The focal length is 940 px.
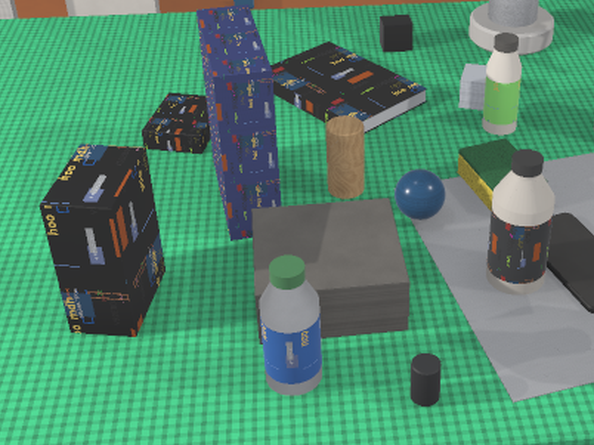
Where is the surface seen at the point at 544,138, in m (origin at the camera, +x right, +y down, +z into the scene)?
(0.315, -0.107, 1.178)

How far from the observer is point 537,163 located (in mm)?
872

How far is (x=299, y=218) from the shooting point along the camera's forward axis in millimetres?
964

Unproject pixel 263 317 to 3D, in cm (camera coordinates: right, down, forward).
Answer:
(-2.8, 8.0, 81.8)

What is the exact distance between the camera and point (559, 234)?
1.007 metres

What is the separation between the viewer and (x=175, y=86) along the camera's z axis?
1.325m

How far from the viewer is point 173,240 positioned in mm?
1049

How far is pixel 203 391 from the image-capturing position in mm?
871

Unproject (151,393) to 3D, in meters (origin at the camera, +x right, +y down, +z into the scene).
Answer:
(-0.129, 0.152, 0.872)

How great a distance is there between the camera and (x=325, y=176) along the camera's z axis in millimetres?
1132

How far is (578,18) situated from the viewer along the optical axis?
145.3 centimetres

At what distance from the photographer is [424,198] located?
1.016 meters

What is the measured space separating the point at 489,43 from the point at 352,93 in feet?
0.842
